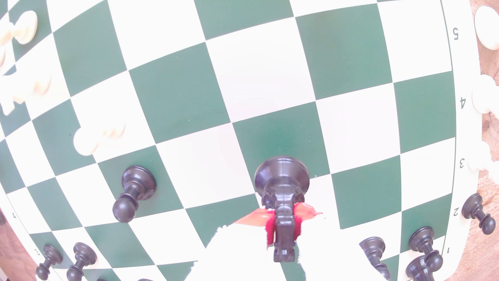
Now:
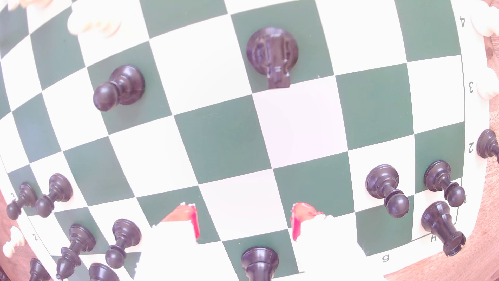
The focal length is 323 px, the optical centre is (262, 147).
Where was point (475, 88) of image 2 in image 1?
[466, 164]
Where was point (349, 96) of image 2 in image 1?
[343, 189]
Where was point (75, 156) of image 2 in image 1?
[96, 231]
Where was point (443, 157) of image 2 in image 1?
[428, 223]
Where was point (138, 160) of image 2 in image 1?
[156, 239]
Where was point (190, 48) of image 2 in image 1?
[196, 154]
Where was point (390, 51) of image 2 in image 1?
[385, 146]
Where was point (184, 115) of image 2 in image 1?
[194, 209]
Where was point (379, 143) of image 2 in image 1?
[369, 221]
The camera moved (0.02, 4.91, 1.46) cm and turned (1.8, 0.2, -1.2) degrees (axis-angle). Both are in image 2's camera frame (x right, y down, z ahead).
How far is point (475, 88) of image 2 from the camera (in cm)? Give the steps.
Match in image 1: (466, 164)
Lens distortion: too large to triangulate
Depth ≈ 13.6 cm
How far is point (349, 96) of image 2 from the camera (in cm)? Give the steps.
Match in image 1: (343, 189)
Lens distortion: small
Without the rotation = (343, 189) rotated by (-1.8, -0.2, 1.2) degrees = (341, 201)
Disparity in y = 201 − 96 = 105 px
Pixels from centre = 201 − 147 = 54 px
Depth = (focal length × move down − pixels from centre × move ahead) / disparity = (323 × 4.91 − 54 × 1.46) / 105 = (1585.93 − 78.84) / 105 = 1507.09 / 105 = 14.4 cm
